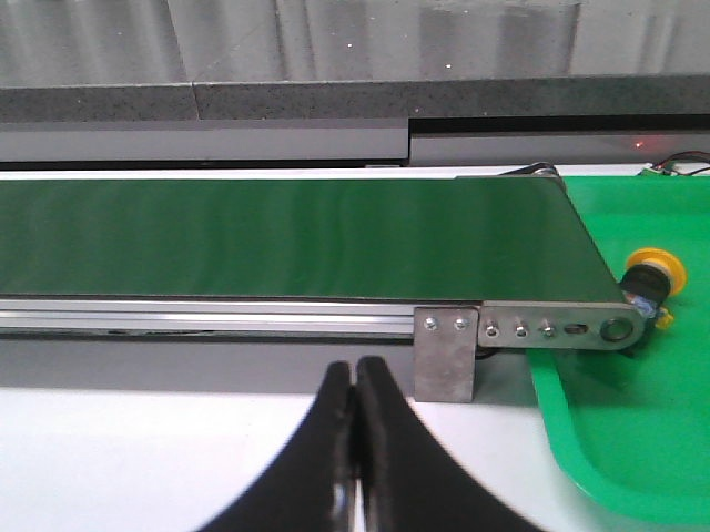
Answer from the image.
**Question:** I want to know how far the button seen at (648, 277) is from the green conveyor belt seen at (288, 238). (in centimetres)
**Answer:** Approximately 23.6 centimetres

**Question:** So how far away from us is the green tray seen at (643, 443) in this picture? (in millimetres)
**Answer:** Approximately 288 millimetres

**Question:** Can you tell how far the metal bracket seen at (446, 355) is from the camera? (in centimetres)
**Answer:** Approximately 30.2 centimetres

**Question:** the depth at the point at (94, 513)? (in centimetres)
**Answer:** Approximately 27.2 centimetres

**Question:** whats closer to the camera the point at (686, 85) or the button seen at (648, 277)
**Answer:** The button seen at (648, 277)

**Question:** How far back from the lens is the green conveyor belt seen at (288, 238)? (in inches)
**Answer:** Approximately 13.8 inches

